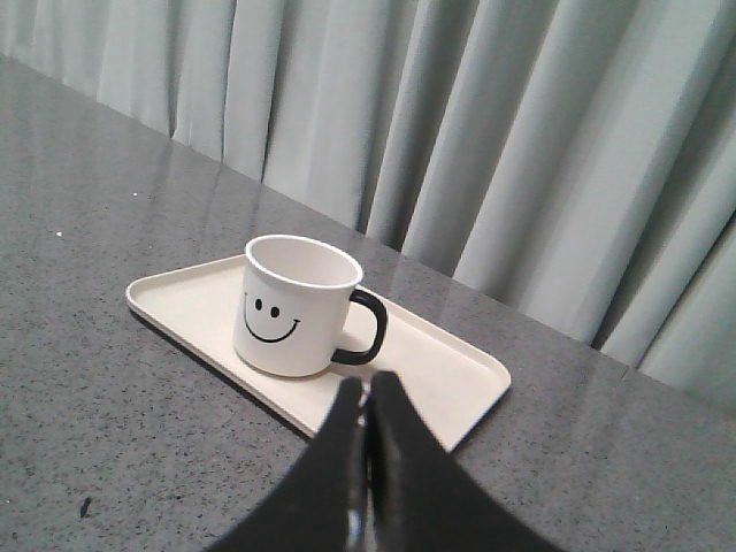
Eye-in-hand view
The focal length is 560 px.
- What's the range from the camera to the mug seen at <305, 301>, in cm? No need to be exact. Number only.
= 41
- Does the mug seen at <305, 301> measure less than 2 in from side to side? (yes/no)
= No
